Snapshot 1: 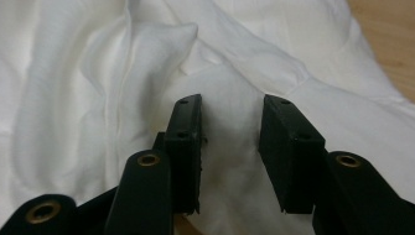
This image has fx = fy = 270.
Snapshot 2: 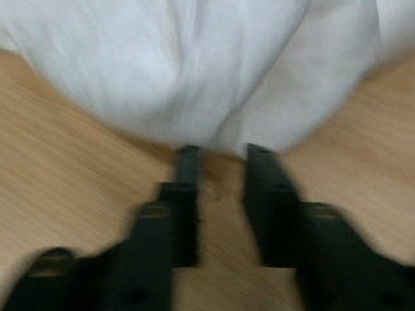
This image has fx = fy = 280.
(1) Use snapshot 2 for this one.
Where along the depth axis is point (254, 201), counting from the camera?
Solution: Somewhere near 3.6 inches.
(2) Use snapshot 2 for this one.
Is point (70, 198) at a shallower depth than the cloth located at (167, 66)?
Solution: No
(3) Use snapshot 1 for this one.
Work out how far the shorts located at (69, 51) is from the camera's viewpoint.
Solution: I'd say 6.7 inches.
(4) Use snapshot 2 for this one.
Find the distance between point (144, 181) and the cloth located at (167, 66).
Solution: roughly 3.0 inches
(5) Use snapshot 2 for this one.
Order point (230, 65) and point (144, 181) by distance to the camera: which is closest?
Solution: Point (230, 65) is the nearer one.
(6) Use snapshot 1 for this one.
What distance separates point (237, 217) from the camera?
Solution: Approximately 4.7 inches.
